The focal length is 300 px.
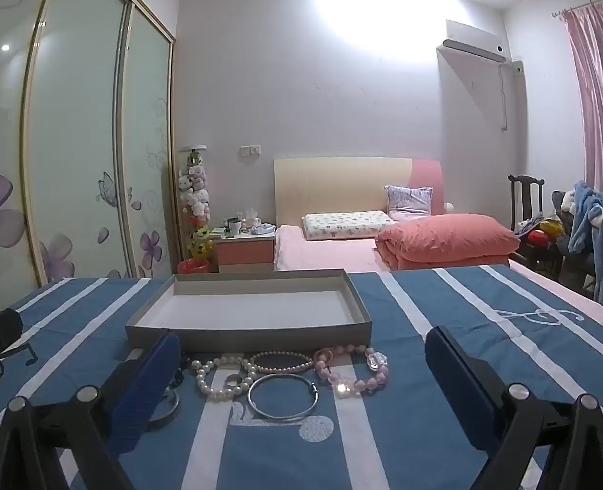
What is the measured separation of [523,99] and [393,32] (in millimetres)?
1608

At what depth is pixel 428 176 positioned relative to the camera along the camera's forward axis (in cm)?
242.8

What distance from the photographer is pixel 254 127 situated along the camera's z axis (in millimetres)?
2345

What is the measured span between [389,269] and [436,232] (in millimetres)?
320

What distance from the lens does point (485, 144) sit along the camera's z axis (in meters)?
2.462

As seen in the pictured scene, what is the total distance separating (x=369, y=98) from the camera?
232.9cm

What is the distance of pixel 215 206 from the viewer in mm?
2474

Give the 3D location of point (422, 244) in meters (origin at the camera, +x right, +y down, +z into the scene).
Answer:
(0.565, -0.005, 1.306)

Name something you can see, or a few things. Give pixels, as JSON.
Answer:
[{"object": "ring", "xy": [231, 381]}]

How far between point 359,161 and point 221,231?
1282mm

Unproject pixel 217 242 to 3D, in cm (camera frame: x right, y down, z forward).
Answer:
(-63.9, -1.8, 220.3)

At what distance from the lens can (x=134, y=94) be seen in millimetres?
1586

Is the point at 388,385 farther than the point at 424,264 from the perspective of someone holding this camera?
No

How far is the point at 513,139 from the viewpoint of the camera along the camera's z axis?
245.7 centimetres

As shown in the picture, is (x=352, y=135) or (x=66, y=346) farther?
(x=352, y=135)

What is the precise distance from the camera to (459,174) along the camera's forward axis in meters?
2.516

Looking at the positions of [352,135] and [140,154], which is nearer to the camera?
[140,154]

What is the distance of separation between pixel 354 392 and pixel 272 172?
231.6 cm
